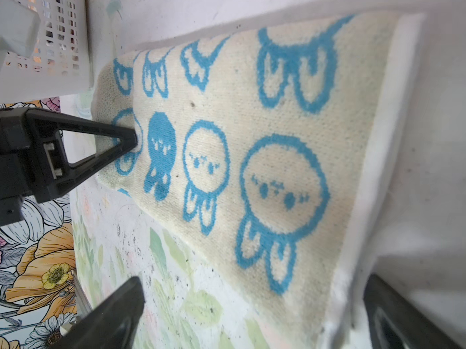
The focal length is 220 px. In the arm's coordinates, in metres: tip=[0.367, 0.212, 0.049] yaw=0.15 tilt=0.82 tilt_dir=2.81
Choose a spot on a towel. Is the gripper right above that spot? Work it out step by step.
Towel: pixel (265, 114)
Where the gripper would land: (280, 267)
Error right in the image ≈ -0.010 m
Error up in the image ≈ 0.068 m
Image right, in the arm's axes = (cos(yaw), sin(yaw)) = (cos(0.15), sin(0.15)) = (0.989, 0.149)
Image up, in the arm's axes = (-sin(yaw), cos(yaw)) = (-0.149, 0.989)
Move = error right × image right + error up × image up = -0.010 × (0.989, 0.149) + 0.068 × (-0.149, 0.989) = (-0.020, 0.066) m
Goal = tip + move = (0.367, 0.212) + (-0.020, 0.066) = (0.347, 0.278) m
Distance to move = √((-0.020)² + 0.066²) = 0.069 m
Lined up (within 0.02 m)? 0.069 ≥ 0.02, so no
